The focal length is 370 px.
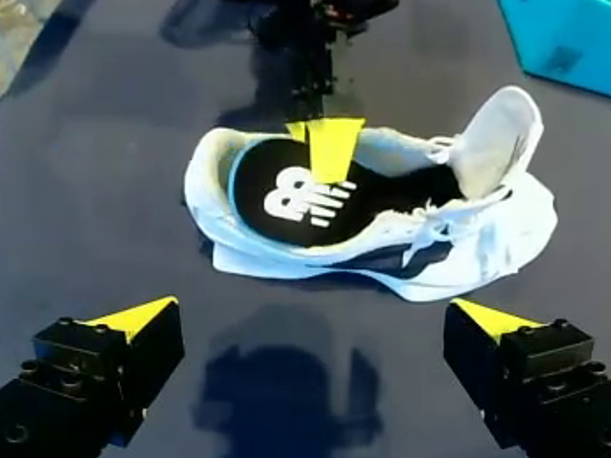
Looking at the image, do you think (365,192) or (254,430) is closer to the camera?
(365,192)

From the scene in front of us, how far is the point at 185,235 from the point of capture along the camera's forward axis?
0.30m

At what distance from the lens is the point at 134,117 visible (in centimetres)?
32.6

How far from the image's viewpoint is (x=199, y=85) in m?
0.34

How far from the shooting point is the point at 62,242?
0.943ft

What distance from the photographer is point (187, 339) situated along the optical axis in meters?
0.27

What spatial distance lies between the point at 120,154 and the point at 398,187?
0.25m

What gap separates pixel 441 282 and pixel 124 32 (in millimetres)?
427

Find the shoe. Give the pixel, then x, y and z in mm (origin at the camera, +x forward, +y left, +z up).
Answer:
(432,242), at (223, -79, -10)

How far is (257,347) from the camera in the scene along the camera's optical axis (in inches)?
10.78

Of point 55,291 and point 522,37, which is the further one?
point 522,37

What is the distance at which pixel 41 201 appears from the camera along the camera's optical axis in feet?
0.97

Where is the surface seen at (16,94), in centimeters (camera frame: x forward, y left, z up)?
(33.0, 35.7, 14.6)

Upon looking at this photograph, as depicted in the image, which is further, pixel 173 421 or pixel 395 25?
pixel 395 25

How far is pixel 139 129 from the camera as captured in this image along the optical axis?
32.2 centimetres

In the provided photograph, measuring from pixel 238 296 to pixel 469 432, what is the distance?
0.22 meters

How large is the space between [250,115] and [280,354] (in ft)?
0.69

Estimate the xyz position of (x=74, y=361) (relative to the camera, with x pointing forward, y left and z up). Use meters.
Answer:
(0.067, 0.050, -0.031)
